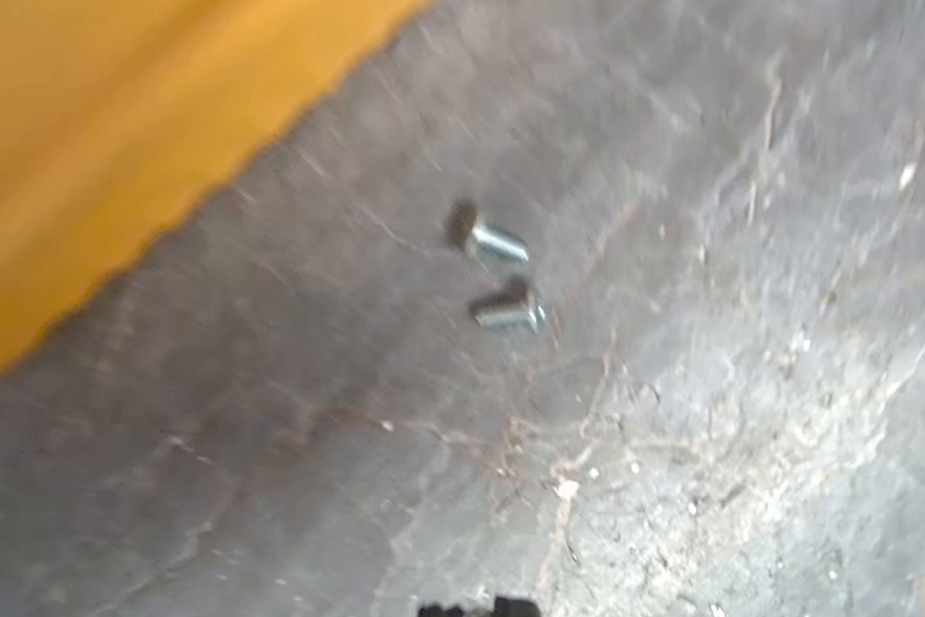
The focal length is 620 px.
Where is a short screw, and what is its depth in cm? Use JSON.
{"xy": [477, 236], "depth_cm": 15.3}
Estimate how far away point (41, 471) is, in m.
0.159
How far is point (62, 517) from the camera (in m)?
0.159
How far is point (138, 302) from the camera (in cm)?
15.7
